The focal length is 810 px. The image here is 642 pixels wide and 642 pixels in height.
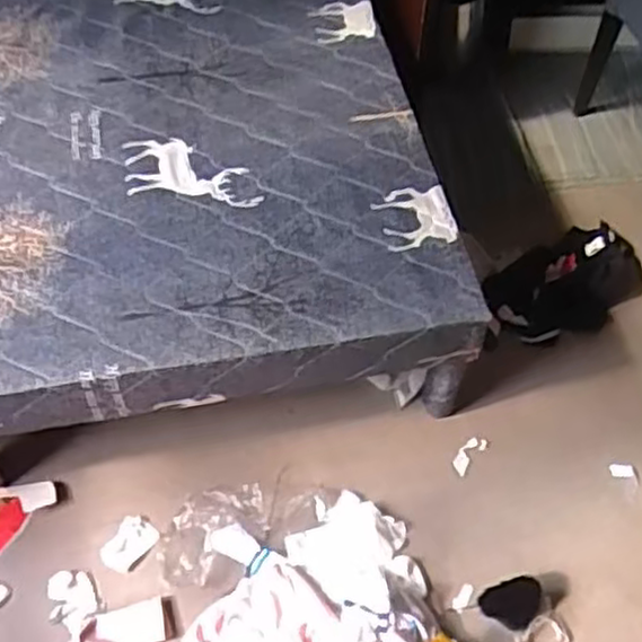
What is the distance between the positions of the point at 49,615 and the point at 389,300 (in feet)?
2.722

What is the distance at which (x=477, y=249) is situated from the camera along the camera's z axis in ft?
6.626

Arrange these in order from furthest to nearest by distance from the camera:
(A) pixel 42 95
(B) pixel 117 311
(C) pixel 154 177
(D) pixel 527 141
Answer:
1. (D) pixel 527 141
2. (A) pixel 42 95
3. (C) pixel 154 177
4. (B) pixel 117 311

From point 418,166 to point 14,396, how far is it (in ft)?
2.924

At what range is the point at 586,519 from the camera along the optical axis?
161.2 cm

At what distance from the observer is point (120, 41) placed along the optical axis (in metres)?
1.867

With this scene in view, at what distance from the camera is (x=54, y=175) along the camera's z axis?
164.8 centimetres

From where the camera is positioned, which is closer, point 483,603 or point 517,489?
point 483,603

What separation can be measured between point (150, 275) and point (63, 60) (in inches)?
25.14

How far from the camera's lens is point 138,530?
156.3 cm

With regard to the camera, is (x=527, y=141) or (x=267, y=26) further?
(x=527, y=141)

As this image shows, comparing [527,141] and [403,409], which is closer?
[403,409]

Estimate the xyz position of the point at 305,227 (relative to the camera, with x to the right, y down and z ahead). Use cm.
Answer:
(-3.0, -18.1, 156.7)

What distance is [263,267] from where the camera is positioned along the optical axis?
1.500m

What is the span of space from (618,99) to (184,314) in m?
1.640

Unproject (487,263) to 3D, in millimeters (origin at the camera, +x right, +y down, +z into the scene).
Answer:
(419, -145, 2014)

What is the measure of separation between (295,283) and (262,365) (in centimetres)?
17.5

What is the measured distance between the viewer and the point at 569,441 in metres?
1.723

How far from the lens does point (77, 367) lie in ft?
4.477

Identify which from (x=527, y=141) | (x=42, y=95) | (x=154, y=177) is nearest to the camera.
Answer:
(x=154, y=177)

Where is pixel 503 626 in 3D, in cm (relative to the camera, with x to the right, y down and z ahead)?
(33.0, 55.1, 144.7)

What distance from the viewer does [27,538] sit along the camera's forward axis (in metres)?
1.558

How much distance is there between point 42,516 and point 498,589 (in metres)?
0.876
